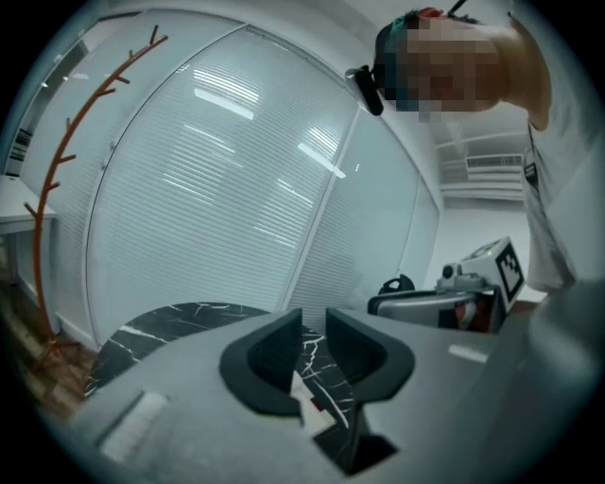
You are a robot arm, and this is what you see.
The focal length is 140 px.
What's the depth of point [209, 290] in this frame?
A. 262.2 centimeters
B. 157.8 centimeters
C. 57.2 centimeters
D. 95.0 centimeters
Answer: C.
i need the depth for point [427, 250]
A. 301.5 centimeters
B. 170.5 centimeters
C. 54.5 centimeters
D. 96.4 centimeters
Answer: B.
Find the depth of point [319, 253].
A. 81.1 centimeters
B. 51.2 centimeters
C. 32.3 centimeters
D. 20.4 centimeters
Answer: A.
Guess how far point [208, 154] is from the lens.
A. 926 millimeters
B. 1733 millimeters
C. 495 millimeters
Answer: C.
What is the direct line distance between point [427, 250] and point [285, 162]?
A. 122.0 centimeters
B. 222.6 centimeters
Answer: B.
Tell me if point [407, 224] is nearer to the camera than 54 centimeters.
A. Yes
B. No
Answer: B.
